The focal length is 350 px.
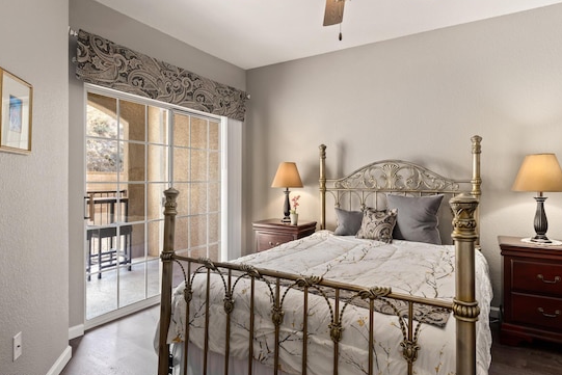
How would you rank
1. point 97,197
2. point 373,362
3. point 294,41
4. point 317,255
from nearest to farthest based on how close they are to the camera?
1. point 373,362
2. point 317,255
3. point 97,197
4. point 294,41

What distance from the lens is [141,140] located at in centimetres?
342

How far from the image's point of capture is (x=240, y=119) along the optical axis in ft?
14.6

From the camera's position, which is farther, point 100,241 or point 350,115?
point 350,115

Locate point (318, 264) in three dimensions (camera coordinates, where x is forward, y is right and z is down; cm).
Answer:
(221, 24, 49)

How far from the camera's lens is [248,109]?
4595 millimetres

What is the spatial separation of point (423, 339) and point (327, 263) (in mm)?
1008

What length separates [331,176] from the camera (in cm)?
396

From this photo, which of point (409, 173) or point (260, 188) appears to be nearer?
point (409, 173)

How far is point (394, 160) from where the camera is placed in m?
3.53

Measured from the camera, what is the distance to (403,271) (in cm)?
202

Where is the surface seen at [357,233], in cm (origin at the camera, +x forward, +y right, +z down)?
(319, 71, 42)

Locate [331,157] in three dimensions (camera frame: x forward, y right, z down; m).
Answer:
(3.96, 0.59, -0.35)

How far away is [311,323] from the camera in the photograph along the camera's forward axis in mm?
1485

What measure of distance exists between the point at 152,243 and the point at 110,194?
659 mm

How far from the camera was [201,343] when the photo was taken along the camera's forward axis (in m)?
1.81

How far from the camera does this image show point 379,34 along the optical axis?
345 centimetres

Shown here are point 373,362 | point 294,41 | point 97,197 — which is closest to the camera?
point 373,362

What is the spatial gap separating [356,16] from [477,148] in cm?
158

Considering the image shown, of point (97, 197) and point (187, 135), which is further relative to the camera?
point (187, 135)

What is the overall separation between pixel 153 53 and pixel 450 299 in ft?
10.6

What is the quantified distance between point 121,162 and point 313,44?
231cm

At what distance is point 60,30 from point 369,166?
2869 millimetres
